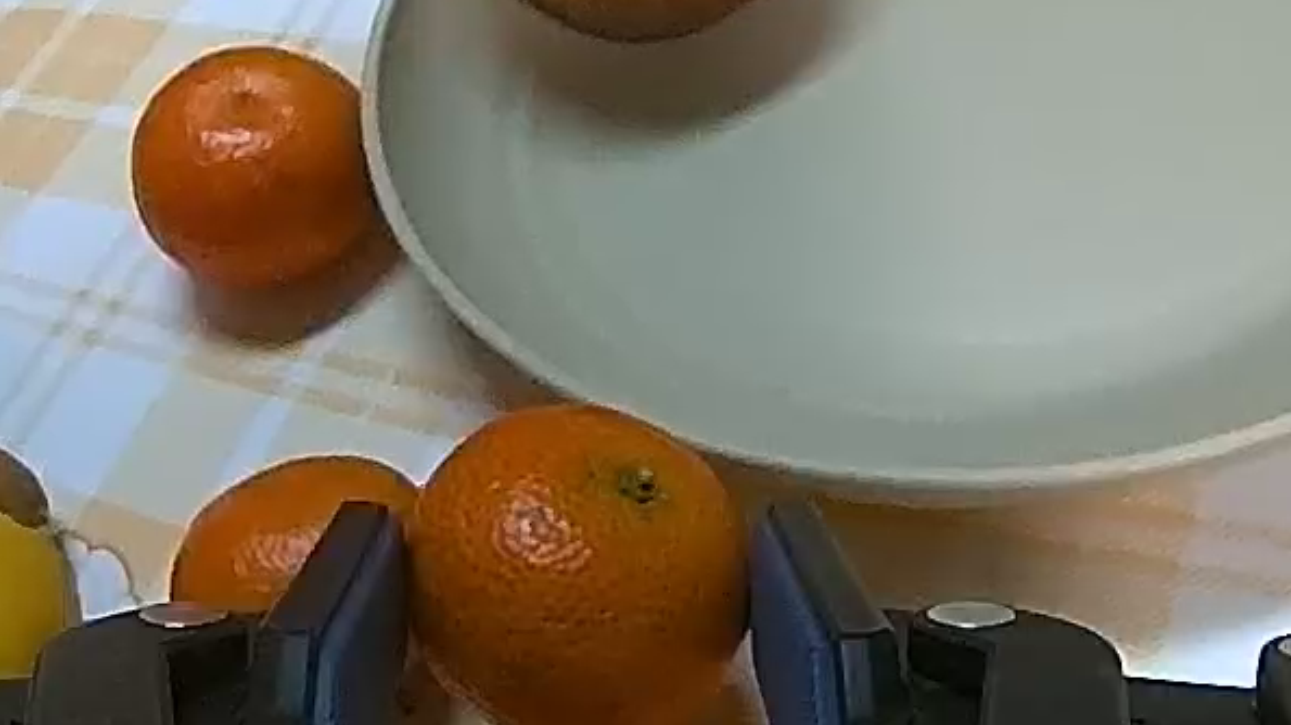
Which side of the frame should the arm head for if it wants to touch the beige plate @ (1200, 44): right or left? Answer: right
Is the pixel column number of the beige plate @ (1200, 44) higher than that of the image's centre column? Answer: yes
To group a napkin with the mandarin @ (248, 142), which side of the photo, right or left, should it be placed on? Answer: left
